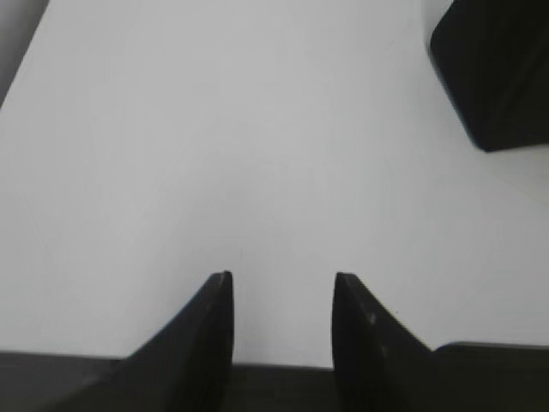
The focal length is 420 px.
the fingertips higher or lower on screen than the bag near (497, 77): lower
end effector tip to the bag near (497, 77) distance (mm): 348
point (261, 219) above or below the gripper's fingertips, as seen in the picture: above
